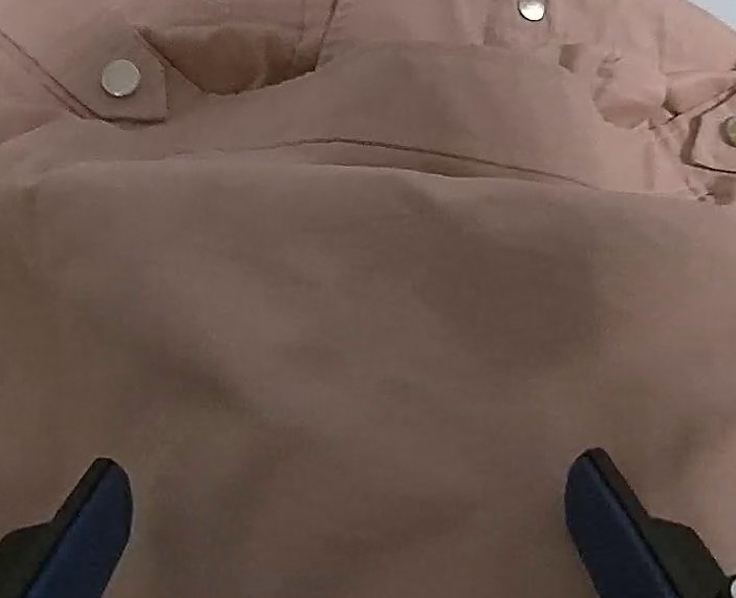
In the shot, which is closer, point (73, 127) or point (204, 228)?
point (204, 228)

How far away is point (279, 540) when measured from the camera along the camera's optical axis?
0.13 metres

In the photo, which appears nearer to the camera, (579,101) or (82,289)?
(82,289)

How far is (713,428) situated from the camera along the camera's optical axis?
13.9 centimetres

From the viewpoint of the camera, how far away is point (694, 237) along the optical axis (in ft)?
0.53

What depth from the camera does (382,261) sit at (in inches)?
6.17

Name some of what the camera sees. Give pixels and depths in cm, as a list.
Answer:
- salmon-pink snap-button garment (344, 284): 15.5 cm

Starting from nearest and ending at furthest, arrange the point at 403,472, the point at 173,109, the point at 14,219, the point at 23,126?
the point at 403,472
the point at 14,219
the point at 23,126
the point at 173,109

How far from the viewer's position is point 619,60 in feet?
0.82

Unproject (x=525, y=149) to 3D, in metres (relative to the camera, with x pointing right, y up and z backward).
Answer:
(0.056, 0.052, -0.217)

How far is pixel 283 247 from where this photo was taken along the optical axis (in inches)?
6.18

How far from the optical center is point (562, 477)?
0.451 feet

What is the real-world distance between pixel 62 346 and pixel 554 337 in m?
0.12

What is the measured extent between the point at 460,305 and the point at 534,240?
2.6 cm

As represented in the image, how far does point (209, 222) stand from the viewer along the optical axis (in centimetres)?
15.9

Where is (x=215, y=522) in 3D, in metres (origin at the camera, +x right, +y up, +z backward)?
(-0.033, -0.050, -0.133)

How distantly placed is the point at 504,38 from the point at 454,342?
16.8cm

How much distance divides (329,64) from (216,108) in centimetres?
4.9
